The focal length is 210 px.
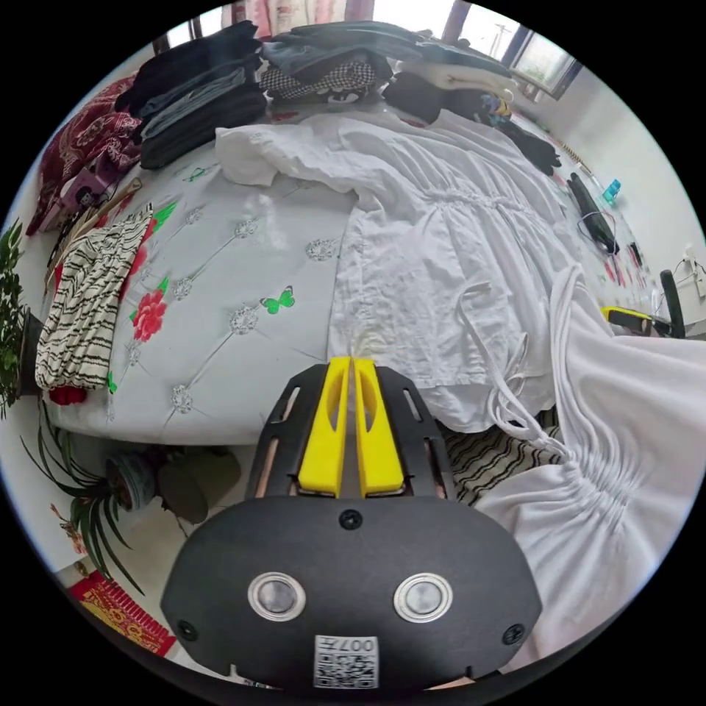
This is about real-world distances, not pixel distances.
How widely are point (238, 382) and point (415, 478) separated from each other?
186 millimetres

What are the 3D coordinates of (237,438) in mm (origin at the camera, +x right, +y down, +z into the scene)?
(-133, 90, 201)

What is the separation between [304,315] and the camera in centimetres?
20.1

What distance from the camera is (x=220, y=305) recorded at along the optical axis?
19.8cm

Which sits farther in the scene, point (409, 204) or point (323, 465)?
point (409, 204)

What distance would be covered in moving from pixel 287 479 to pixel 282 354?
0.490ft

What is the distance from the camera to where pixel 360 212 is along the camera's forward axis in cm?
22.2

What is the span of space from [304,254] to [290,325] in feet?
0.282

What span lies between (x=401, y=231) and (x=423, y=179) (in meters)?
0.130

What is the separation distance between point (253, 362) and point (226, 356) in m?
0.032

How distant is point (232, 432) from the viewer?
19.4cm

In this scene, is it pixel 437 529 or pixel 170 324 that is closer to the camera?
pixel 437 529

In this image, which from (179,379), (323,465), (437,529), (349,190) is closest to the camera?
(437,529)

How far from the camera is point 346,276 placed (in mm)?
209

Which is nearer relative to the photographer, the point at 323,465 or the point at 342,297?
the point at 323,465

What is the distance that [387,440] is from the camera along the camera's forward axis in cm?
7.4

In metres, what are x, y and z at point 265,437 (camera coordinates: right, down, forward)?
(-0.034, 0.030, 0.072)

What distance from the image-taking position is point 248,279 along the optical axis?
20.4cm

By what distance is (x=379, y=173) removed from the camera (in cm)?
21.2

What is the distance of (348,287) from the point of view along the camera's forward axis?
0.207 metres

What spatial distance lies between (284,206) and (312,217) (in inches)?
1.85

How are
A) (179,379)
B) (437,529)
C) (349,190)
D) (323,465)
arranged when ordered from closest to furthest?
(437,529), (323,465), (179,379), (349,190)

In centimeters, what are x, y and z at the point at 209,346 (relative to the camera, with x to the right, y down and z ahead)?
(-15.6, -1.4, 18.9)
